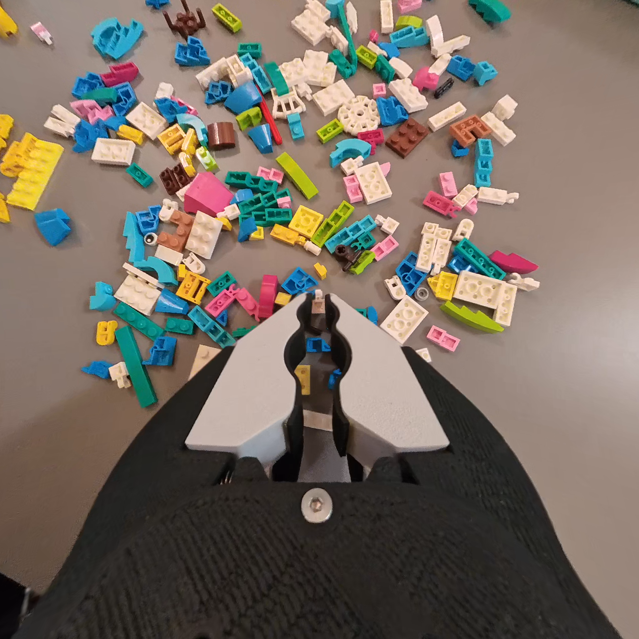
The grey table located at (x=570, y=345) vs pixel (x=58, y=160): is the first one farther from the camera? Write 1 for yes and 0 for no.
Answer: 0
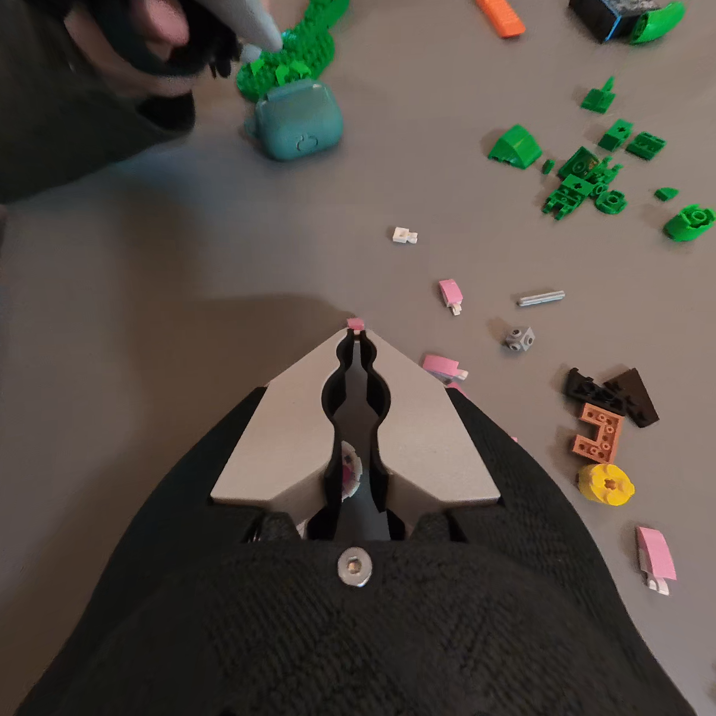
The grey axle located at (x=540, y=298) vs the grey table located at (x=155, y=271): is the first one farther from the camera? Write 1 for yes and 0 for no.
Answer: 0
